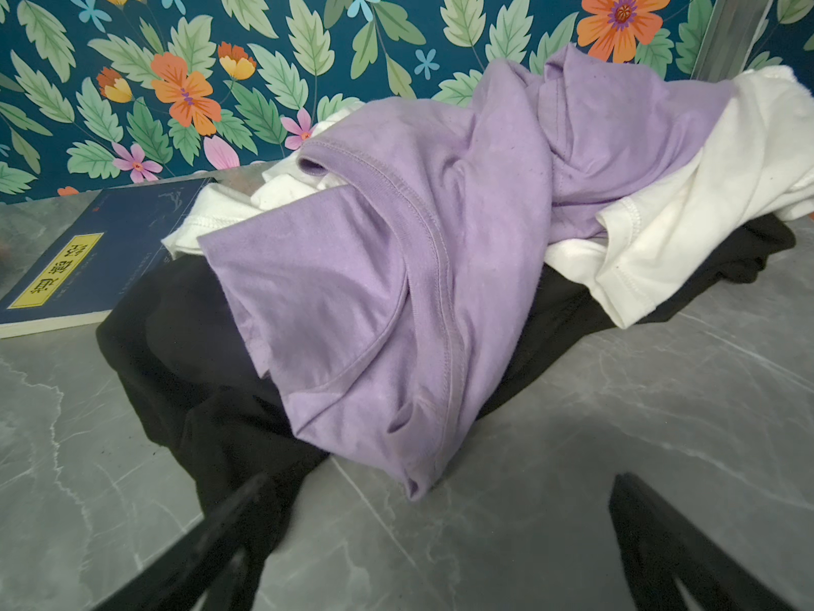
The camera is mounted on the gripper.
If the image gets a direction arrow showing which way the blue book must move to reach the gripper, does it point left or right?
Answer:
right
From the camera's view, if the gripper moved a little rightward, would the space between it and the blue book get smaller or larger?
Answer:
larger
